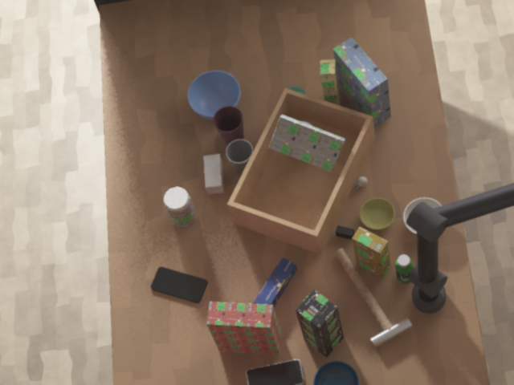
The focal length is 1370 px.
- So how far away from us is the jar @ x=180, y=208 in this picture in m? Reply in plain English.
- The z-distance from the camera to the jar @ x=180, y=208 is 3.65 meters.
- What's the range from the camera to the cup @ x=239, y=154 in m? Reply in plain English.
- In this image, the depth of the cup @ x=239, y=154 is roughly 3.80 meters.
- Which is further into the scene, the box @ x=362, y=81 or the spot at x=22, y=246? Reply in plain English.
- For the box @ x=362, y=81 versus the spot at x=22, y=246, the deeper object is the spot at x=22, y=246.
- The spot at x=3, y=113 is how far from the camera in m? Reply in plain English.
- The distance from the camera to the spot at x=3, y=113 is 4.99 meters.
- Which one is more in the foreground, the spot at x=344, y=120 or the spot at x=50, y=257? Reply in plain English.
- Of the spot at x=344, y=120 and the spot at x=50, y=257, the one in front from the camera's view is the spot at x=344, y=120.
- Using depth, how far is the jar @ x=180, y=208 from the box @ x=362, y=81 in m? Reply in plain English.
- The segment joining the jar @ x=180, y=208 and the box @ x=362, y=81 has a length of 0.59 meters.
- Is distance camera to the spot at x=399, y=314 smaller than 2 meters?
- No
